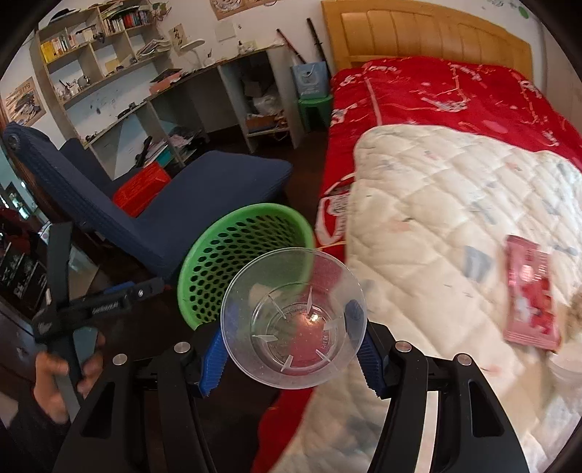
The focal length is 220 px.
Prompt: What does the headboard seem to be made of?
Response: Wood

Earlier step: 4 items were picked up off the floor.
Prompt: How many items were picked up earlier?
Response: 4 items

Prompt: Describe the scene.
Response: A bedroom is seen from above, with a large quilted bed on the right and a dark chair and shelves on the left. A round green container sits beside the bed, and a clear rounded object is in front of the black gripper. Some small items lie on the bed.

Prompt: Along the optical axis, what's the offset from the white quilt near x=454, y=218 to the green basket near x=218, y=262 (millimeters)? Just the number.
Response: 272

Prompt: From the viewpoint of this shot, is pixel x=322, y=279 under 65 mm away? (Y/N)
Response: N

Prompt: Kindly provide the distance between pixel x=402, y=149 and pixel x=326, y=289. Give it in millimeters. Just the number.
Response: 347

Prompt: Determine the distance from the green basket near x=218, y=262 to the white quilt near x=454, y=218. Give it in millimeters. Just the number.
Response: 452

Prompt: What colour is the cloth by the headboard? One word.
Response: Red

